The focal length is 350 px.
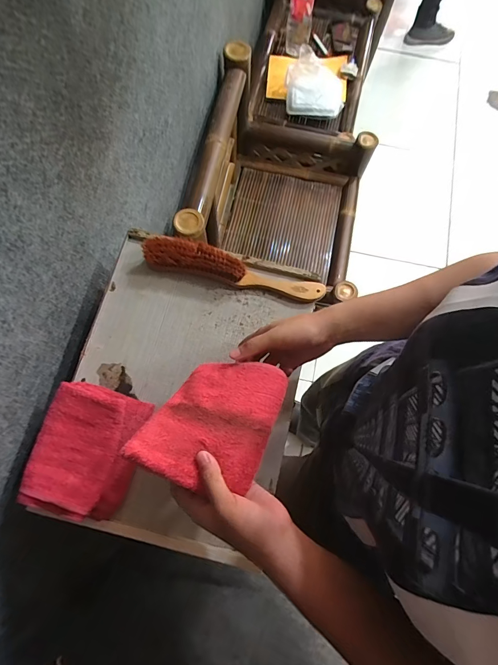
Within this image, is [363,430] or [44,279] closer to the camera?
[363,430]

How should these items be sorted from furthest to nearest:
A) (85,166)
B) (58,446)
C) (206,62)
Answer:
1. (206,62)
2. (85,166)
3. (58,446)

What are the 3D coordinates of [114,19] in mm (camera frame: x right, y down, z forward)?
(-178, -416, 463)

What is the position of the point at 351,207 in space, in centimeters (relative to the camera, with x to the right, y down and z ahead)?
(33.8, -41.1, 114.3)

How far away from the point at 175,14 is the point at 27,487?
80.1cm

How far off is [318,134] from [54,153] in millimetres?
951

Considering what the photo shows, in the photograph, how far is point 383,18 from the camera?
4.580 ft

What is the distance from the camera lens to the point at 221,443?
33.0 centimetres

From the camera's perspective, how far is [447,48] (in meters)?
1.610

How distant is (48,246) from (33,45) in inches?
7.85

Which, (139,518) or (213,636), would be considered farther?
(213,636)

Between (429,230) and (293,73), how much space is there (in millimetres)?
1164

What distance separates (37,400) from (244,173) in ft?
3.314

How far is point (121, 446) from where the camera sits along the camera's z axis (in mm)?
428

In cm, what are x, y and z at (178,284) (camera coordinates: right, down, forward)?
(-10.3, -7.0, 50.8)

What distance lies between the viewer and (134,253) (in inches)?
20.34

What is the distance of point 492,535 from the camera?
0.602 ft

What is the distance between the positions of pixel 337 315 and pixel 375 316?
0.146 ft

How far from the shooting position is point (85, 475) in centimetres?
40.8

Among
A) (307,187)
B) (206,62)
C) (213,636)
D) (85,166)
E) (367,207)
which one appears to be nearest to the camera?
(85,166)

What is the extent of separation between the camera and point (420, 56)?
1.605m

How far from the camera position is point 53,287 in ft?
1.486

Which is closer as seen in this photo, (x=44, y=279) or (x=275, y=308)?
(x=44, y=279)
